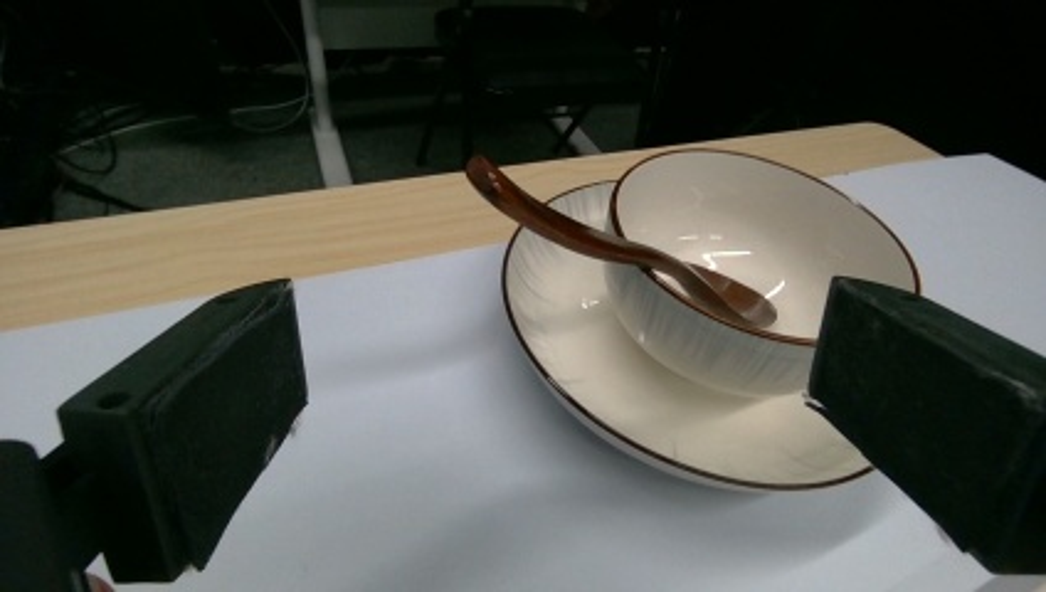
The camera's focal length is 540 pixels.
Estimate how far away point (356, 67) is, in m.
1.80
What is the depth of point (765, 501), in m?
0.20
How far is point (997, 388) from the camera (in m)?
0.06
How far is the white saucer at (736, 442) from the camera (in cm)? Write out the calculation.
True size ≈ 13.2 cm
Edge pixels: (504, 287), (810, 487)
Size in pixels = √((810 − 504)² + (487 − 287)²) = 366 px
Depth = focal length × true size ÷ size in pixels = 540 × 13.2 ÷ 366 = 19.5 cm
